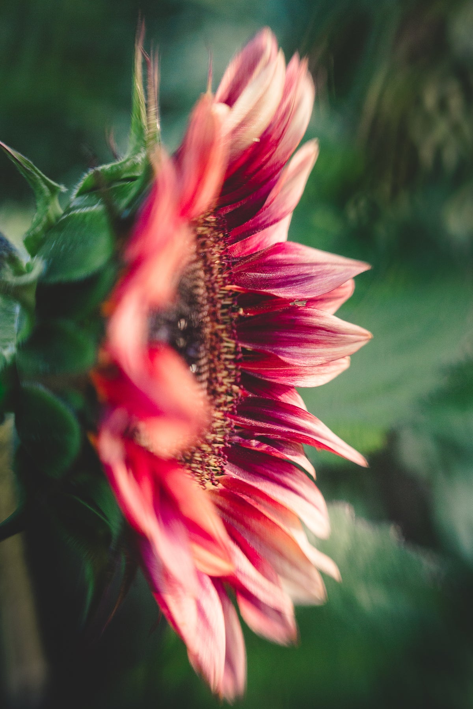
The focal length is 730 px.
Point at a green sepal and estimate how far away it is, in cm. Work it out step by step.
Position in the image: (133, 162)
Edges: (112, 211), (143, 25)
Size in pixels = √((143 - 112)² + (211 - 25)²) = 189 px
True size ≈ 3.3 cm
Depth = focal length · true size / size in pixels = 730 · 3.3 / 189 = 12.7 cm
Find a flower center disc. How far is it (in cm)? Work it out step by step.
Position in the image: (206, 342)
Edges: (202, 219), (213, 483)
Size in pixels = √((213 - 202)² + (483 - 219)²) = 264 px
True size ≈ 6.0 cm
Depth = focal length · true size / size in pixels = 730 · 6.0 / 264 = 16.6 cm
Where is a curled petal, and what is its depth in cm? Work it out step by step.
Position in the image: (293, 271)
Edges: (232, 272), (368, 266)
Size in pixels = √((368 - 232)² + (272 - 266)²) = 136 px
True size ≈ 3.1 cm
Depth = focal length · true size / size in pixels = 730 · 3.1 / 136 = 16.6 cm
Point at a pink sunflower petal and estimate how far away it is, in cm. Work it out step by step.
Position in the image: (274, 138)
Edges: (226, 209), (306, 62)
Size in pixels = √((306 - 226)² + (209 - 62)²) = 167 px
True size ≈ 3.4 cm
Depth = focal length · true size / size in pixels = 730 · 3.4 / 167 = 14.9 cm
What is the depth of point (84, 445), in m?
0.12
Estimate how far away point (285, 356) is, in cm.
17.3
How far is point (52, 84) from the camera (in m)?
0.19
